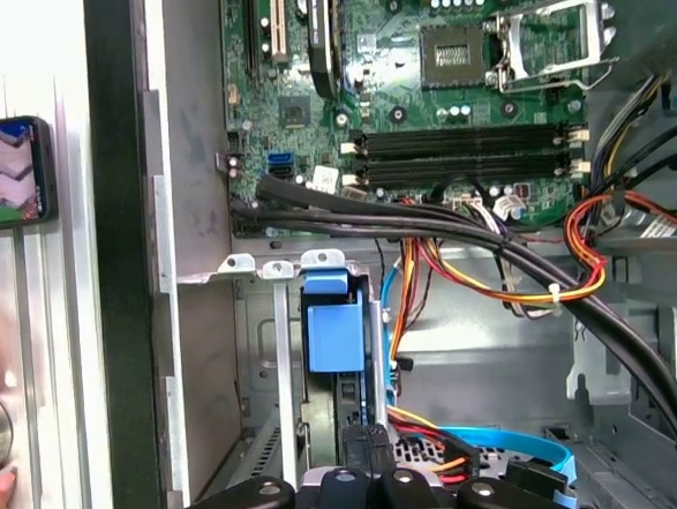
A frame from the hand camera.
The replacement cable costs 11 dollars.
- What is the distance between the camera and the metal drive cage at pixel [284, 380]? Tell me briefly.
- About 0.183 m.
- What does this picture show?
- It shows the inside of an open desktop computer case, with a green circuit board, bundles of cables and a gripper at the bottom edge.
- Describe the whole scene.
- An open metal computer case is seen from above, with a green motherboard at the top and black and multicoloured cables running across the middle. Below the board are a metal bracket with blue plastic parts and a grey metal case floor. A black gripper reaches in from the bottom edge, and a dark device with a lit screen is partly visible at the left.
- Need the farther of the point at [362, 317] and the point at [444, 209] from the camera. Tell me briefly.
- Farther: the point at [444, 209]
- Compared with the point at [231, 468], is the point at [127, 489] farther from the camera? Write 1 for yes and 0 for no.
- 0
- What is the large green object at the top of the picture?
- A computer motherboard
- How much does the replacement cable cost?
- The replacement cable costs 11 dollars.
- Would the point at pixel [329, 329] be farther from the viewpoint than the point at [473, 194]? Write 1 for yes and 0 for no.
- 0
